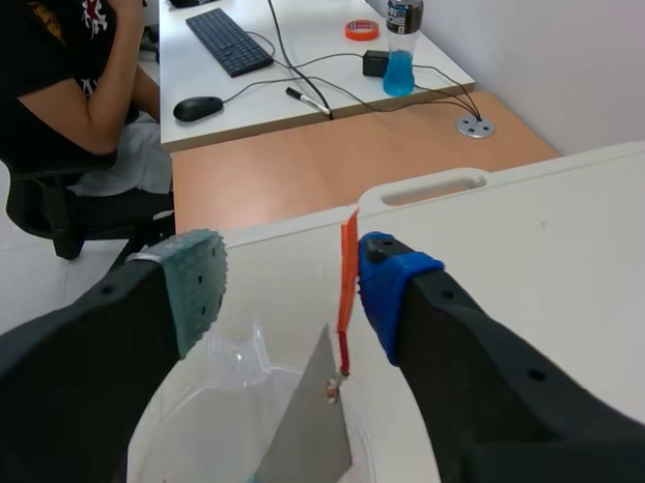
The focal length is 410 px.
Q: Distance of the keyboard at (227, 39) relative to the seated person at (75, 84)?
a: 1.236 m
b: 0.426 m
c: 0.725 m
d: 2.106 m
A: b
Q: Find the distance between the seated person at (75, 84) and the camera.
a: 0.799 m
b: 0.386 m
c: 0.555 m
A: a
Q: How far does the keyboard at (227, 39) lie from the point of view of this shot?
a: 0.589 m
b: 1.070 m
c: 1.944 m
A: b
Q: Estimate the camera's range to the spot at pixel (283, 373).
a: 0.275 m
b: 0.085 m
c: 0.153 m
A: a
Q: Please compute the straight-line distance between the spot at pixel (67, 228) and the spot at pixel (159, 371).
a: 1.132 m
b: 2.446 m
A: a
